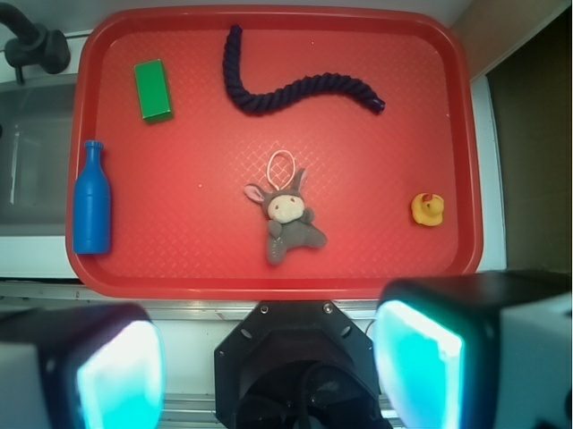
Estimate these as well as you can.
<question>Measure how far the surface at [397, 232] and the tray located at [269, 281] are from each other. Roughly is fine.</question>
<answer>14 cm.</answer>
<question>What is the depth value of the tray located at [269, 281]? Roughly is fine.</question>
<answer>29 cm.</answer>
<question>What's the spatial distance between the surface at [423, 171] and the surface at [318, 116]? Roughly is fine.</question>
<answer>12 cm.</answer>
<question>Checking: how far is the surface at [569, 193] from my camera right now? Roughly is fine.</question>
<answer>23 cm.</answer>
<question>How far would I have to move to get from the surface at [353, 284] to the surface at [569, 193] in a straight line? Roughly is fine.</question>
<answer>21 cm.</answer>
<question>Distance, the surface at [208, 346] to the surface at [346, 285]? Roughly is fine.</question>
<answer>14 cm.</answer>
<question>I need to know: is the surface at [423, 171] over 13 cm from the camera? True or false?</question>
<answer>True.</answer>
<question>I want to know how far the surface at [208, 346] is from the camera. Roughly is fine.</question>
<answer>28 cm.</answer>
